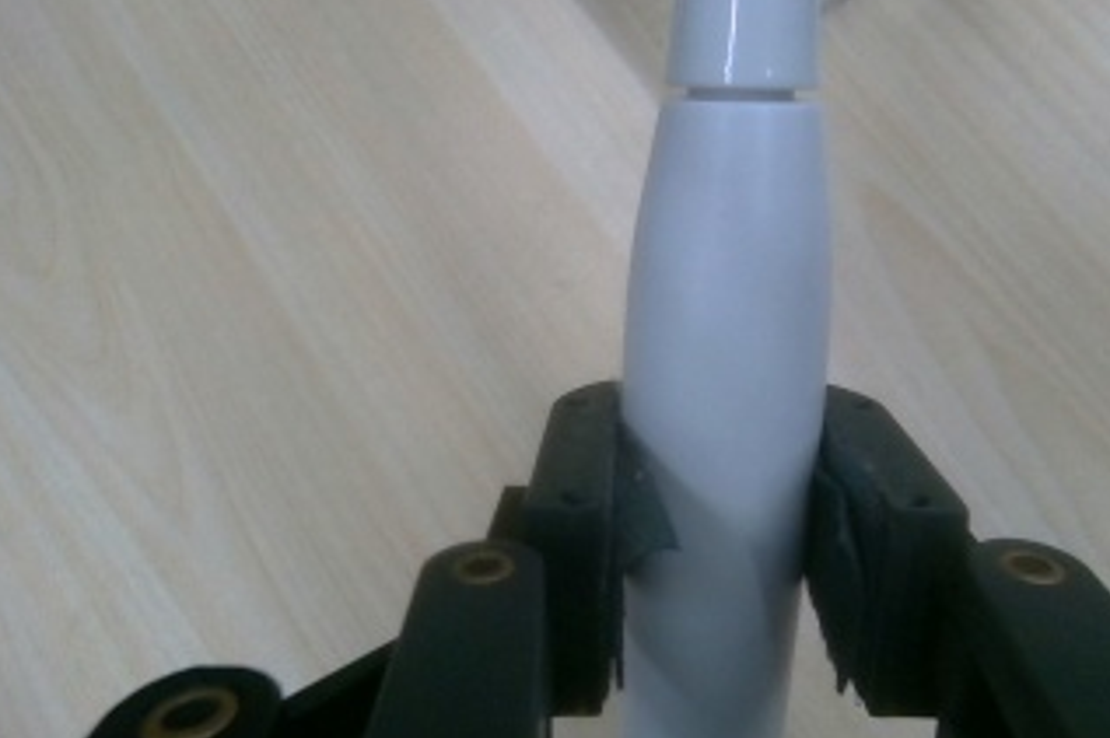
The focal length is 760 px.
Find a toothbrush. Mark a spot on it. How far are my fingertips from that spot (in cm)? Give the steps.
Where the fingertips would meet: at (699, 435), depth ≈ 11.2 cm
Toothbrush: at (730, 260), depth ≈ 7.8 cm
Ahead = object depth - fingertip depth = 7.8 - 11.2 = -3.4 cm
Right of the fingertips ≈ 0.0 cm
Down from the fingertips ≈ -2.0 cm
Straight-line distance = √(ahead² + right² + down²) = √((-3.4)² + 0.0² + (-2.0)²) = 3.9 cm
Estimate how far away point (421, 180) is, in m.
0.208
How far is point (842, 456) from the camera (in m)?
0.084
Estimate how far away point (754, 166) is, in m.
0.076
